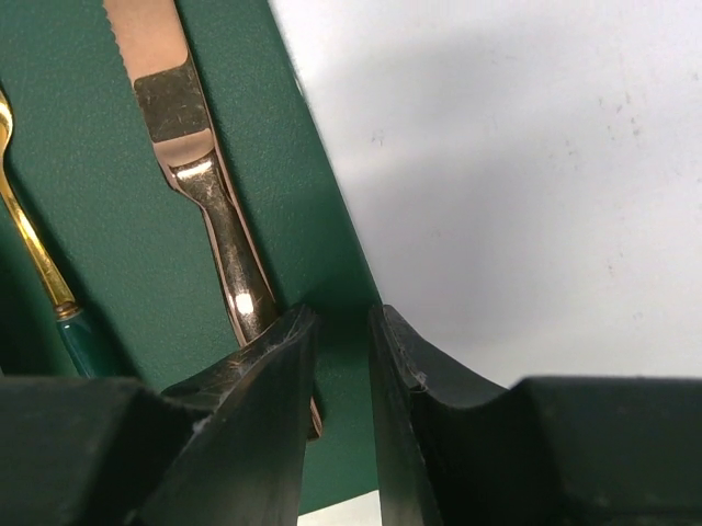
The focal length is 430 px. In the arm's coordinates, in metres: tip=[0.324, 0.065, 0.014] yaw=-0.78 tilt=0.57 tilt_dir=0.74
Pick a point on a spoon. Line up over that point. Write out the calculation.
Spoon: at (93, 358)
Where the gripper would land: (340, 310)
Error right in the image ≈ -0.084 m
Error up in the image ≈ -0.014 m
Image right, in the arm's axes = (cos(yaw), sin(yaw)) = (cos(-0.78), sin(-0.78)) = (0.711, -0.703)
Image up, in the arm's axes = (-sin(yaw), cos(yaw)) = (0.703, 0.711)
Move = error right × image right + error up × image up = -0.084 × (0.711, -0.703) + (-0.014) × (0.703, 0.711) = (-0.070, 0.049) m
Target = tip + move = (0.324, 0.065) + (-0.070, 0.049) = (0.254, 0.114) m
Length of the move = √((-0.070)² + 0.049²) = 0.085 m
Lined up before the move (within 0.02 m)? 0.085 ≥ 0.02, so no
